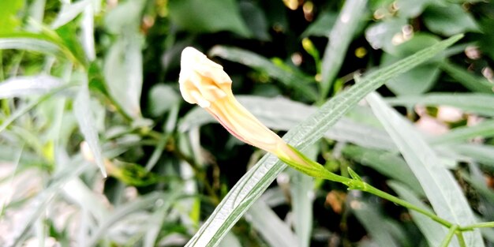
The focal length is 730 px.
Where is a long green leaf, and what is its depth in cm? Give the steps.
Location: (294, 116)
Edge pixels: (190, 111), (391, 140)
Size in the image = √((391 − 190)² + (140 − 111)²) = 203 px
Real size ≈ 6.3 cm
Depth = focal length × real size / size in the image = 730 × 6.3 / 203 = 22.7 cm
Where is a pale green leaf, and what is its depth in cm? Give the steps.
Location: (88, 125)
Edge pixels: (80, 87), (103, 176)
Size in the image = √((103 − 80)² + (176 − 87)²) = 92 px
Real size ≈ 2.6 cm
Depth = focal length × real size / size in the image = 730 × 2.6 / 92 = 20.6 cm
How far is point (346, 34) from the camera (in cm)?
23.5
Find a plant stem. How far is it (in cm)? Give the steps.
Location: (353, 184)
Edge pixels: (279, 157), (451, 223)
Size in the image = √((451 − 279)² + (223 − 157)²) = 184 px
Real size ≈ 3.9 cm
Depth = focal length × real size / size in the image = 730 × 3.9 / 184 = 15.5 cm
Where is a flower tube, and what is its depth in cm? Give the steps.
Location: (233, 114)
Edge pixels: (181, 63), (333, 178)
Size in the image = √((333 − 181)² + (178 − 63)²) = 191 px
Real size ≈ 4.0 cm
Depth = focal length × real size / size in the image = 730 × 4.0 / 191 = 15.3 cm
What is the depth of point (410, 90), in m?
0.233
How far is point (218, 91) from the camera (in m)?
0.152
